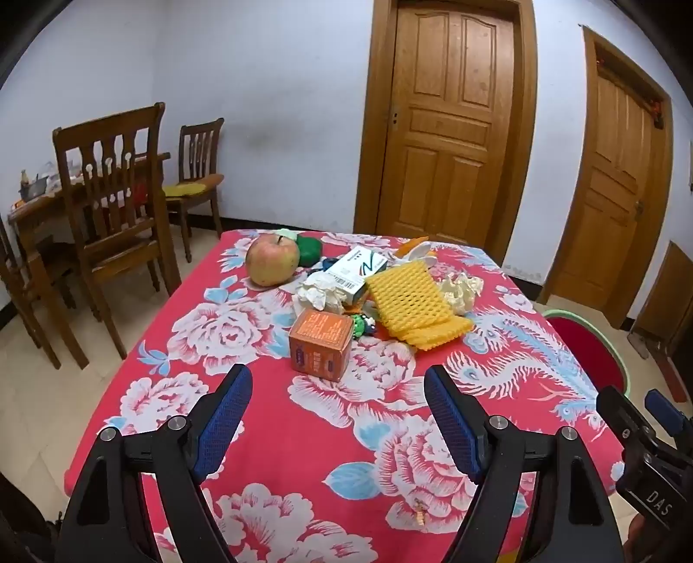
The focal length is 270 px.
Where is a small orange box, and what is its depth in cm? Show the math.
Position in the image: (321, 335)
Endpoints: (312, 375), (326, 311)
Apparent size = sqrt((326 - 312)^2 + (375 - 311)^2) = 66 px
True size ≈ 6.0 cm
Depth = focal length * true size / apparent size = 270 * 6.0 / 66 = 24.5 cm
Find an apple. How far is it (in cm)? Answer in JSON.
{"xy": [273, 255], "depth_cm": 32.9}
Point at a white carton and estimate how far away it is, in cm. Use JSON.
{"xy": [359, 263], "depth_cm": 34.3}
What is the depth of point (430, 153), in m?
1.50
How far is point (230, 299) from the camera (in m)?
0.34
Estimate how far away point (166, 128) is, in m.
1.63
